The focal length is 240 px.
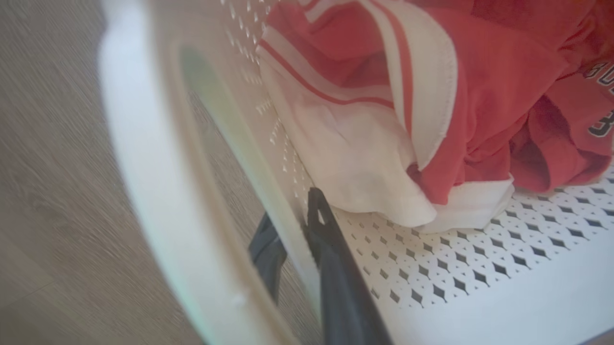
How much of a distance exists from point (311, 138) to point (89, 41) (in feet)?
0.633

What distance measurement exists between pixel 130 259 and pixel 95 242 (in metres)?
0.038

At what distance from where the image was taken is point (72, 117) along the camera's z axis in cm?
19.3

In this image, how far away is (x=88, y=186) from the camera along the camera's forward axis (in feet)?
0.696

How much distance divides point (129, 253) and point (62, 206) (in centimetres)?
7.6

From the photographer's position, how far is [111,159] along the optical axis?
207 millimetres

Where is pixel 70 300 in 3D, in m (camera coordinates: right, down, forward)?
(-0.269, 0.157, 0.251)

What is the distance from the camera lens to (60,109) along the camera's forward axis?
0.190 m

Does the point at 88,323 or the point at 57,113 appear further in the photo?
the point at 88,323

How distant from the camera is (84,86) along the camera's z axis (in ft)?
0.610

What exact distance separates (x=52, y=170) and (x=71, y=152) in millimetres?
29

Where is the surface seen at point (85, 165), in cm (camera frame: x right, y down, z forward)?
(-20.0, 0.2, 20.6)

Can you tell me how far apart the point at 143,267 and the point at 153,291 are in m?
0.035

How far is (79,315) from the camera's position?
259mm

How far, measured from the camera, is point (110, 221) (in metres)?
0.225

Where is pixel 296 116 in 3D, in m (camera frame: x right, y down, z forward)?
(-0.006, -0.030, 0.149)

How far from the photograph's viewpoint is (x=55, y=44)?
0.174 metres

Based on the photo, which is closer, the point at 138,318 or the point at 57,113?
the point at 57,113

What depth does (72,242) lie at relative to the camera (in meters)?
0.229

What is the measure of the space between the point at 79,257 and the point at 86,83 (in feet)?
0.596
